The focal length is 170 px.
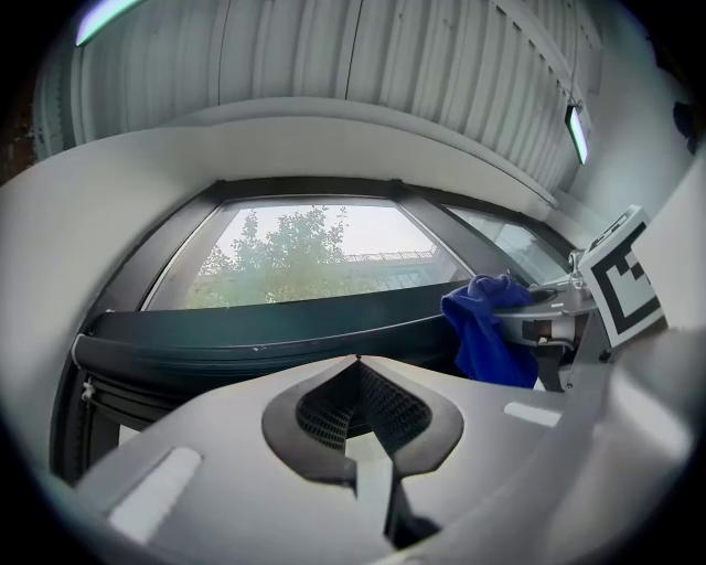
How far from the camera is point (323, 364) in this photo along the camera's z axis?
0.299ft

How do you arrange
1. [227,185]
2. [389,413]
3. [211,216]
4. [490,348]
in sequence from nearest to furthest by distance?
[389,413] → [490,348] → [211,216] → [227,185]

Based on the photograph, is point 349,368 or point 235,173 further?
point 235,173

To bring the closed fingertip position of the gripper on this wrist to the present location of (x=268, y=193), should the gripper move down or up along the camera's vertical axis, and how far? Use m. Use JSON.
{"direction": "up", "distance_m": 0.463}

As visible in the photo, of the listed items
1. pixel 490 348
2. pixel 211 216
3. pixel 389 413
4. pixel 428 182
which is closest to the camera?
pixel 389 413

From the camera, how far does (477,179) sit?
0.97m

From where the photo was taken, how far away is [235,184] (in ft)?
2.15

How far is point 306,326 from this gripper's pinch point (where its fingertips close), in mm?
81

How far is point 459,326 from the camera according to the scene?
0.538ft

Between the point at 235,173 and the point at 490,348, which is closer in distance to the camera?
the point at 490,348

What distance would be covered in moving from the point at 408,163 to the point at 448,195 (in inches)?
15.48

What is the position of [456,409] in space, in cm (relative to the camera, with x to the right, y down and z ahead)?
(4.0, 5.2, 5.0)

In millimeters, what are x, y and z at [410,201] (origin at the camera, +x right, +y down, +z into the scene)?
(260, -364, 726)

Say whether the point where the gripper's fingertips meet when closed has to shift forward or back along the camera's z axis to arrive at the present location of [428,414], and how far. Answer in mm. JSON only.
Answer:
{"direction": "back", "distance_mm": 57}

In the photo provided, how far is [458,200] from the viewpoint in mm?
1021

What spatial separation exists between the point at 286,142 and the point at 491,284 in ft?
2.97

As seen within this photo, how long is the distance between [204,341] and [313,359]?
12.3 cm

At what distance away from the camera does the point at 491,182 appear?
1.01 meters

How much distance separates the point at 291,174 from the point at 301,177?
0.166 ft

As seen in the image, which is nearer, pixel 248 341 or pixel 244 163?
pixel 248 341

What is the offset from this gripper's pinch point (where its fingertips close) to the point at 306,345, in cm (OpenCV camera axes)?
(-5.5, 1.2, 4.1)

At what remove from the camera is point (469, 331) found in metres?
0.15

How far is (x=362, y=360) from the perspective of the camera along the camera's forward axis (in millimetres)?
97

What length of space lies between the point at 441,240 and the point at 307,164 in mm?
704

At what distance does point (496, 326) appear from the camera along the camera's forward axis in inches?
5.21

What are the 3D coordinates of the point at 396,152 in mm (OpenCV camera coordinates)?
(220, -678, 763)

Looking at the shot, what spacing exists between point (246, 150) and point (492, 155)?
161.2 cm
